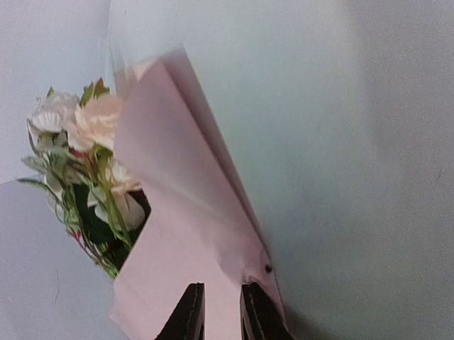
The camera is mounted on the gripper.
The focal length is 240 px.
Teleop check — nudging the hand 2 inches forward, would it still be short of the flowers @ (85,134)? yes
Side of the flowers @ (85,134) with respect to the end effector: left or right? left
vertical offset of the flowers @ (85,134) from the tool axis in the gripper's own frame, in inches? up by 1.6
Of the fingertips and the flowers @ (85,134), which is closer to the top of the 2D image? the flowers @ (85,134)
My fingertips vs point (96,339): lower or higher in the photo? higher
